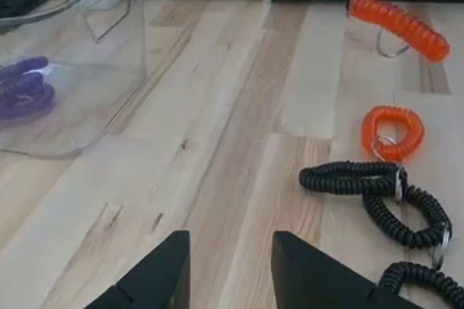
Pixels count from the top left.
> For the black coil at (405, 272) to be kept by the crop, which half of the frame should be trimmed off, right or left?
left
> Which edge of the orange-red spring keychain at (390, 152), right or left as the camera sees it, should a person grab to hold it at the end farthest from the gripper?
right
